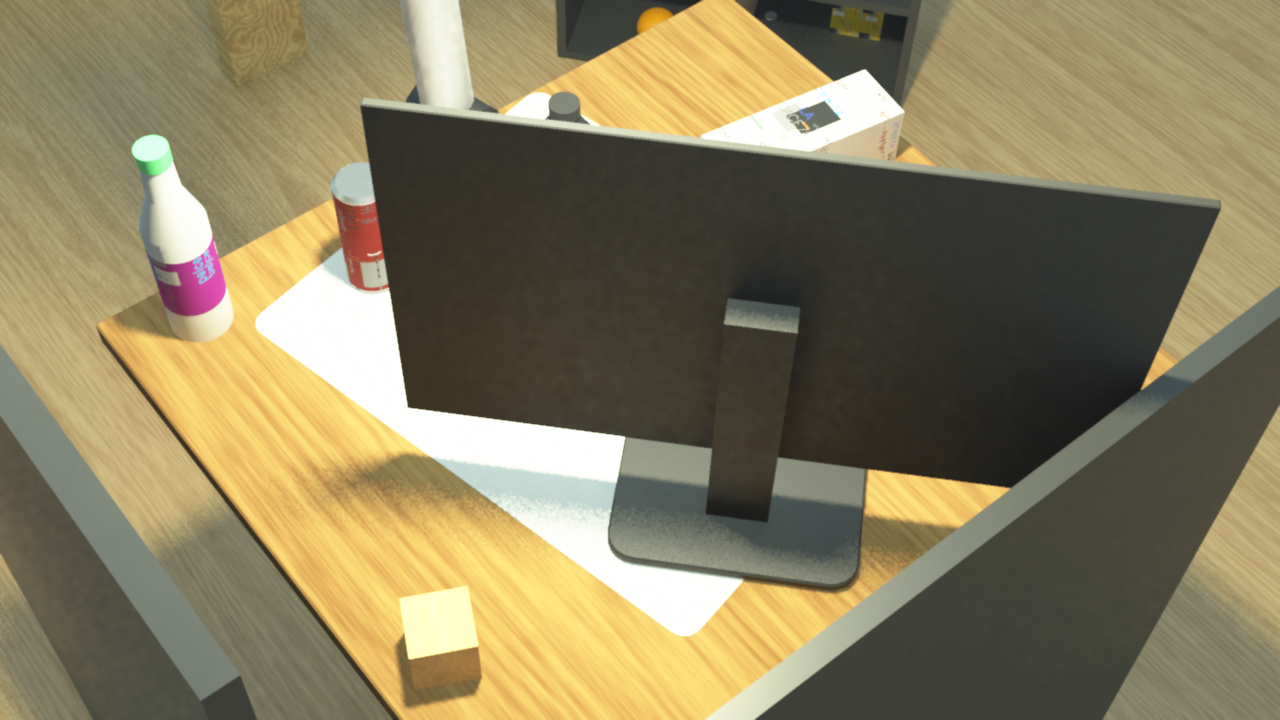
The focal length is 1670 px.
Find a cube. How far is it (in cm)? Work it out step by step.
Location: (441, 638)
Edges: (432, 592), (449, 683)
Apparent span = √((449 - 432)² + (683 - 592)²) = 93 px
Physical span ≈ 7.7 cm
Distance = focal length · physical span / apparent span = 1670 · 7.7 / 93 = 138.3 cm
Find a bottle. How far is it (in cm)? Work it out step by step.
Location: (180, 248)
Edges: (145, 249), (209, 228)
Apparent span = √((209 - 145)² + (249 - 228)²) = 67 px
Physical span ≈ 5.9 cm
Distance = focal length · physical span / apparent span = 1670 · 5.9 / 67 = 147.1 cm
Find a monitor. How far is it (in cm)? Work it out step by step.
Location: (764, 318)
Edges: (393, 319), (1119, 406)
Apparent span = √((1119 - 393)² + (406 - 319)²) = 731 px
Physical span ≈ 58.0 cm
Distance = focal length · physical span / apparent span = 1670 · 58.0 / 731 = 132.5 cm
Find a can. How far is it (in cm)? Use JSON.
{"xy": [359, 227], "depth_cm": 154.2}
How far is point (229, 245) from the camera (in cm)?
274.3
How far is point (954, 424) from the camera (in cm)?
135.5
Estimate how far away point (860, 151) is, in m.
1.702
